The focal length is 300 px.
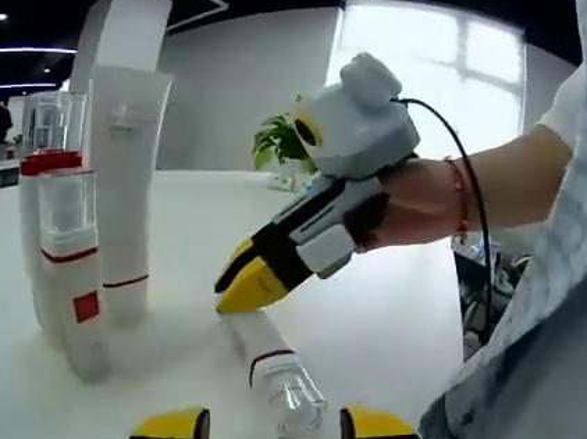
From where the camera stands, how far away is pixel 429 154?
2.058 m

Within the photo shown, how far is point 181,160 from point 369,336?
10.338 ft

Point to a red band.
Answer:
[270,354]

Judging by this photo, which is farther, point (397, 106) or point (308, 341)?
point (308, 341)

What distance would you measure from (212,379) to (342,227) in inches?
4.89

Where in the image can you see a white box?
(124, 35)

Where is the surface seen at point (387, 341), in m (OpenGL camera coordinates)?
(0.089, -0.108, -0.244)

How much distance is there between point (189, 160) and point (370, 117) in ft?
10.109

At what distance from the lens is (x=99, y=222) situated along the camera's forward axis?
166 mm

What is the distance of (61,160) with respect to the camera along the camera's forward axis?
0.127 m

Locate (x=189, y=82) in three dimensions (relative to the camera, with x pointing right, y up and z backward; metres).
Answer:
(-1.105, 1.596, -2.923)

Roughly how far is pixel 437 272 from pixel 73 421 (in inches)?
21.97

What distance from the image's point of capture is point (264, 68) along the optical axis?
8.507 feet

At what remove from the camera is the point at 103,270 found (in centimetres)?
17.5

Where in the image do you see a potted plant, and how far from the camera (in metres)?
(277,139), 1.125 metres

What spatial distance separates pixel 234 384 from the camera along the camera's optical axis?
6.28 inches

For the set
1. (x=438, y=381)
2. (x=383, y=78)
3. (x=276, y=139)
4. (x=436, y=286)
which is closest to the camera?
(x=383, y=78)

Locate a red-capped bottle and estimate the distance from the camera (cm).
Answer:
(47, 222), 10.4 cm

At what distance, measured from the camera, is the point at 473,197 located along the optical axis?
19.3 centimetres

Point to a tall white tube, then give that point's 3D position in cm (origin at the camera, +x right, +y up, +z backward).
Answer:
(131, 188), at (-10.9, 2.5, -17.8)

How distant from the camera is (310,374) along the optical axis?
7.24 inches

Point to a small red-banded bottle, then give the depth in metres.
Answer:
[78,292], 0.115 metres

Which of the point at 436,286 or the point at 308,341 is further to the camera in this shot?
the point at 436,286
